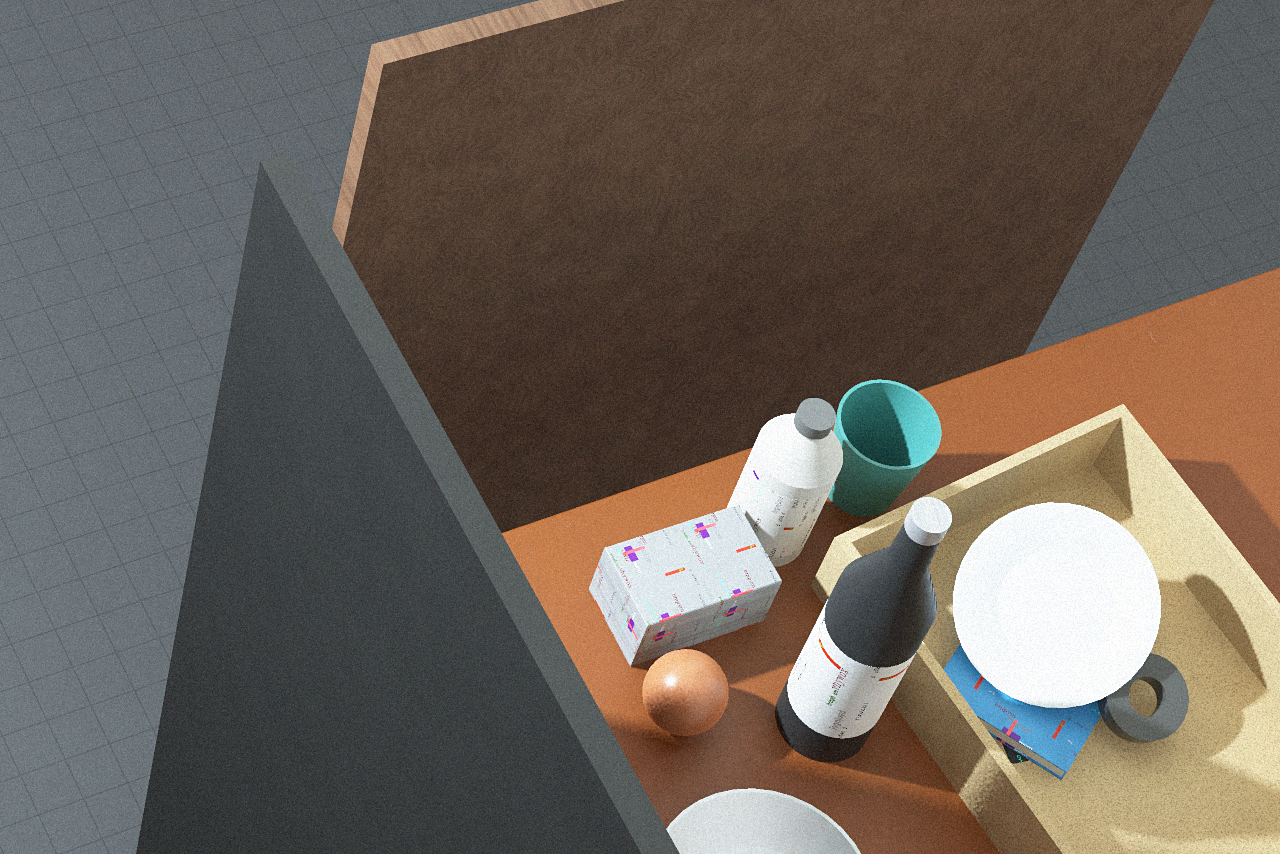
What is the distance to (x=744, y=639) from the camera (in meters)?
2.486

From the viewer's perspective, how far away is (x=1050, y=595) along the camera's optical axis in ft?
8.227

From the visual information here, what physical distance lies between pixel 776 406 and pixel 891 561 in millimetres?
881

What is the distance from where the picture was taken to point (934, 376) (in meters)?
3.254

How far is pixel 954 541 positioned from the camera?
257.8 cm

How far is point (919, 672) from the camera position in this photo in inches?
95.73

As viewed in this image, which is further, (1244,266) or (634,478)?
(1244,266)

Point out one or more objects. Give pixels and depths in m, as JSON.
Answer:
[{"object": "ball", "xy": [685, 692], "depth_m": 2.376}, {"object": "plate", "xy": [1056, 605], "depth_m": 2.506}]

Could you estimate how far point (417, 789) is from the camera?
2.005m

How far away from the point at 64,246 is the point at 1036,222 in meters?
1.025

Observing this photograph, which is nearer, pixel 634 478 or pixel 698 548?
pixel 698 548

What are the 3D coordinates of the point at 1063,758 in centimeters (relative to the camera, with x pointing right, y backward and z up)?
(33.1, -246.6, -25.9)

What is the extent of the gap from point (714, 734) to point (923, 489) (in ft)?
1.011

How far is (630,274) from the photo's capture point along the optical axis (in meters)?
2.755

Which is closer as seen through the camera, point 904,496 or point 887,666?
point 887,666

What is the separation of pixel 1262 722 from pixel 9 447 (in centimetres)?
131.8

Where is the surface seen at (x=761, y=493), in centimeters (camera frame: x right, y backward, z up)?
(9.5, -245.7, -5.2)

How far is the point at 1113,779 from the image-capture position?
248.2cm
